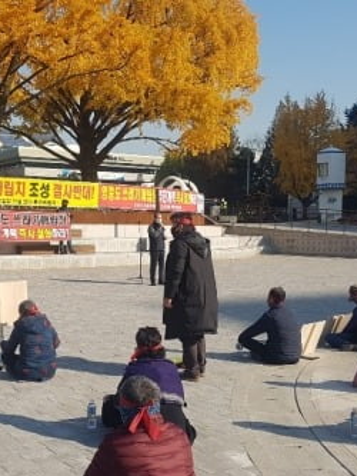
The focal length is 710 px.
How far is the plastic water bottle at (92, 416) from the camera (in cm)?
593.8
